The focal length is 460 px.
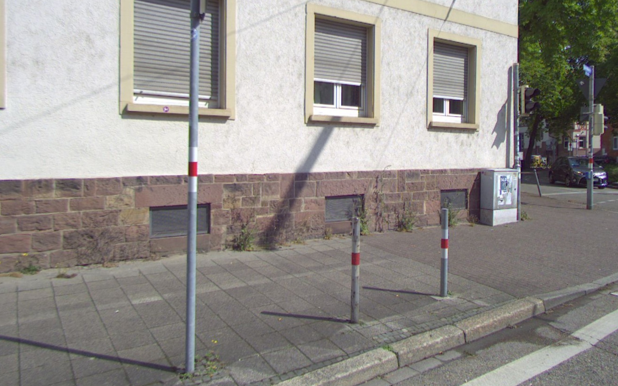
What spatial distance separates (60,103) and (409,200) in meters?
5.64

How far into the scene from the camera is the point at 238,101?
6575 mm

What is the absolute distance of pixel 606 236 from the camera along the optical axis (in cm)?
856

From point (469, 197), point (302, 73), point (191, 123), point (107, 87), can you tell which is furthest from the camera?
point (469, 197)

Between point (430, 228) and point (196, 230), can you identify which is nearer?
point (196, 230)

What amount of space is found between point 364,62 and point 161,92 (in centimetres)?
351

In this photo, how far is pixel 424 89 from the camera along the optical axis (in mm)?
8483

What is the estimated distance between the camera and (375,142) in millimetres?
7946

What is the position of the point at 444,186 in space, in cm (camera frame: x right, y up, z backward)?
(261, 13, -885)

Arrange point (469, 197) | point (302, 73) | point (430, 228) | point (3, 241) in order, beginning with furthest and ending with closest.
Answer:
point (469, 197), point (430, 228), point (302, 73), point (3, 241)

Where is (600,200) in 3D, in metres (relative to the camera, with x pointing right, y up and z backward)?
(10.14, -0.24, -15.89)

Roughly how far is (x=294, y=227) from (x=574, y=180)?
19.8m

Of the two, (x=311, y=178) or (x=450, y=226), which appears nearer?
(x=311, y=178)

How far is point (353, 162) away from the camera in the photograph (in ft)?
25.2

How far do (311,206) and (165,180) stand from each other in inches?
89.3

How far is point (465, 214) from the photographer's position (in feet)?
30.1

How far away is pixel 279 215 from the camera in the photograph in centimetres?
694

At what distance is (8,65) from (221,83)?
2.50 m

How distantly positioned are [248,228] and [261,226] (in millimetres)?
214

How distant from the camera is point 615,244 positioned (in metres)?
7.84

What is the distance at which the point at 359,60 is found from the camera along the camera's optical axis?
25.7ft

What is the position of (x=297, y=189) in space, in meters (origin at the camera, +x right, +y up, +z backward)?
(-0.18, 0.06, -7.11)

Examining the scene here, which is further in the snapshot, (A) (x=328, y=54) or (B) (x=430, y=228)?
(B) (x=430, y=228)
